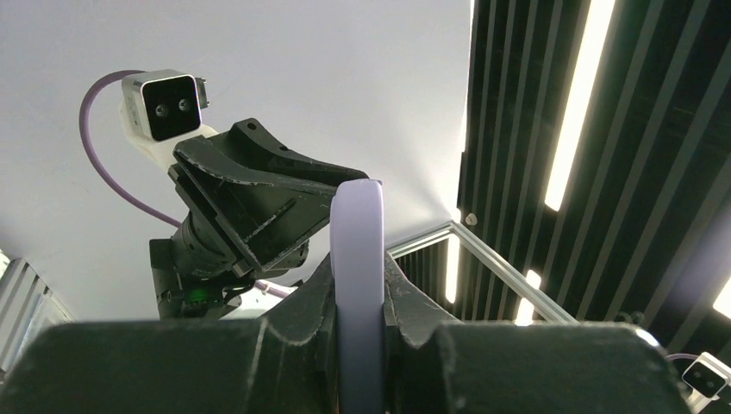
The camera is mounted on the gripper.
### Point (50, 313) or point (503, 153): which one is nearer the camera?
Point (50, 313)

### From this vantage point, how far off is point (502, 79)?
Around 229.5 centimetres

### Estimate the camera's range to point (260, 186).
Around 23.3 centimetres

### I need the actual distance from point (709, 301) to point (143, 303), not the on-screen one.
Around 216.0 centimetres

### In this picture, how far from the camera is point (143, 303)?
Around 79.5 centimetres

### How much distance separates the camera from point (41, 159)?
Around 58.8 centimetres

